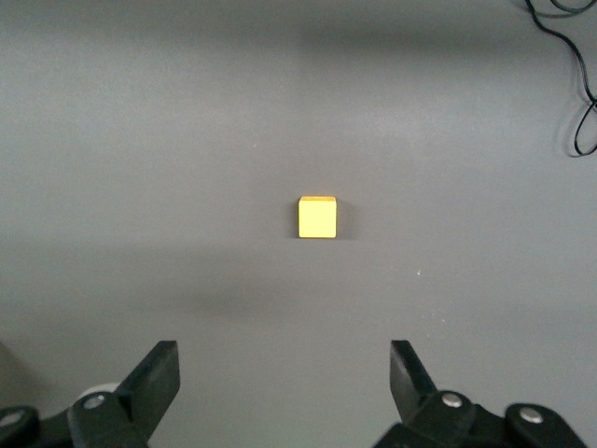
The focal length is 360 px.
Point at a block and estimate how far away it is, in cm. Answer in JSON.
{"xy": [317, 217], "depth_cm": 49.0}
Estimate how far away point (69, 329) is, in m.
0.592
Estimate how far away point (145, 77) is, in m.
0.512
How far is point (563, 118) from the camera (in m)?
0.498
